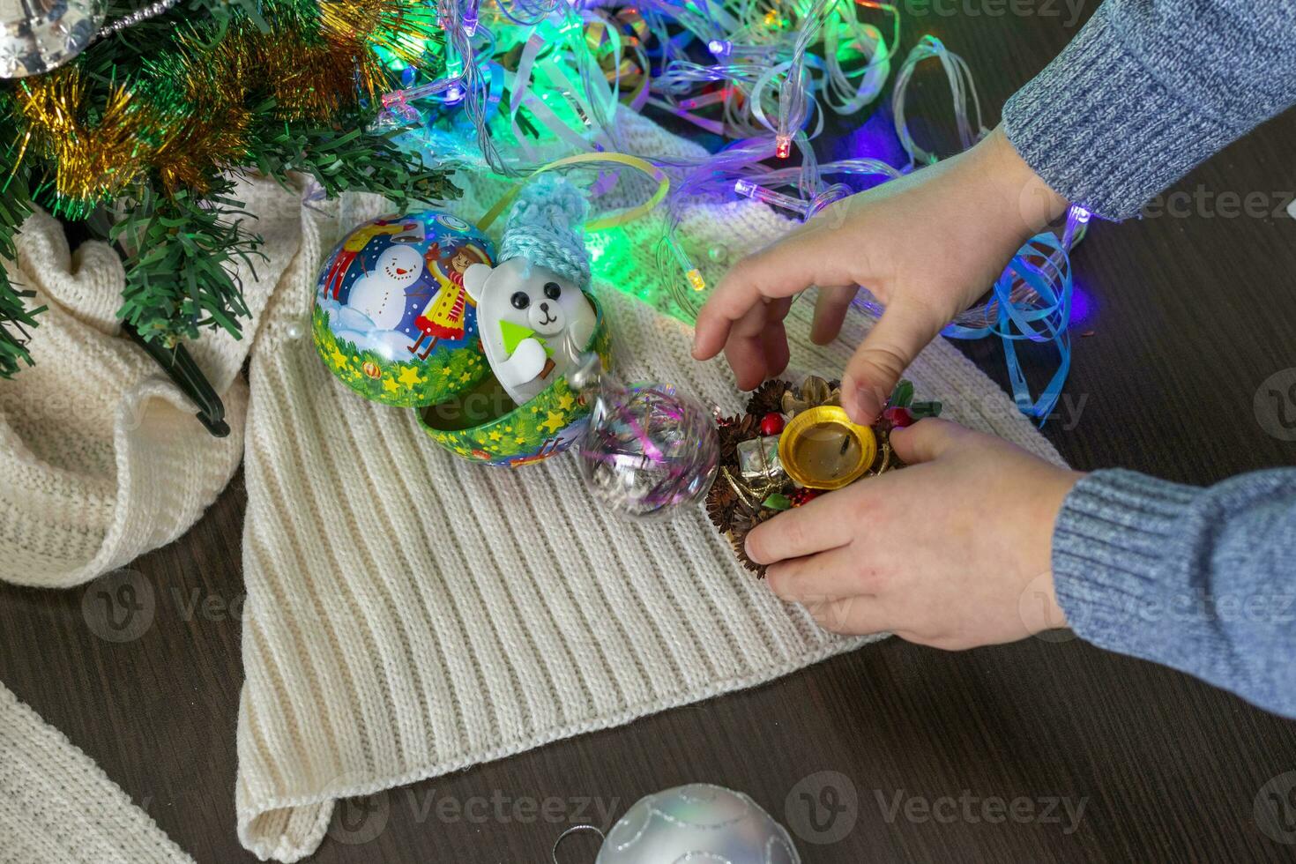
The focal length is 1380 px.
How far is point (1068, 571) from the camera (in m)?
0.450
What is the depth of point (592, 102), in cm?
63.3
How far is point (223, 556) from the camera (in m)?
0.596
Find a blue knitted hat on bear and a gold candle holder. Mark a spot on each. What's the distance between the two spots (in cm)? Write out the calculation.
Blue knitted hat on bear: pixel (550, 228), depth ~ 56.9 cm
Gold candle holder: pixel (826, 449), depth ~ 51.1 cm
Gap across the image ~ 13.9 cm
Depth gap = 56.9 - 51.1 = 5.8 cm
Straight-line distance = sqrt(gap across the image**2 + depth gap**2) = sqrt(13.9**2 + 5.8**2) = 15.1 cm
